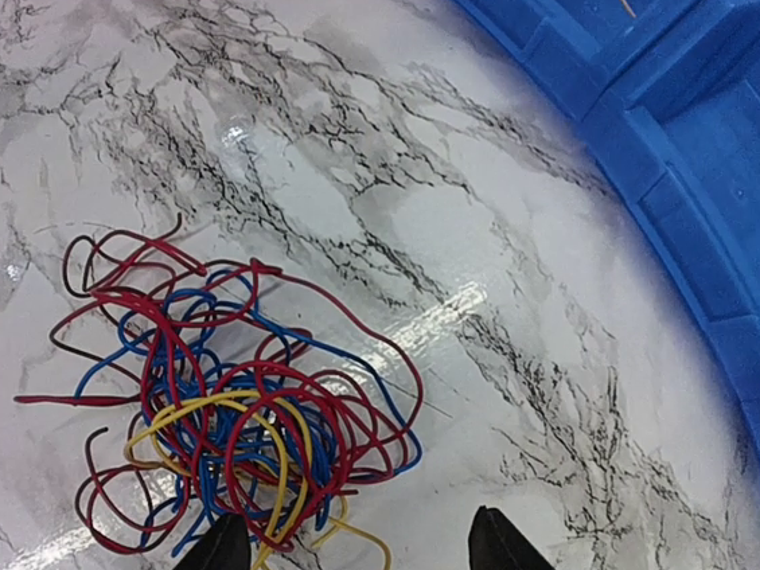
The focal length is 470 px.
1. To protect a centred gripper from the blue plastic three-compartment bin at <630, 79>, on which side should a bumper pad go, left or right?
right
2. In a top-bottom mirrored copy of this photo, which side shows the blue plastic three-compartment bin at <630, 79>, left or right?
right
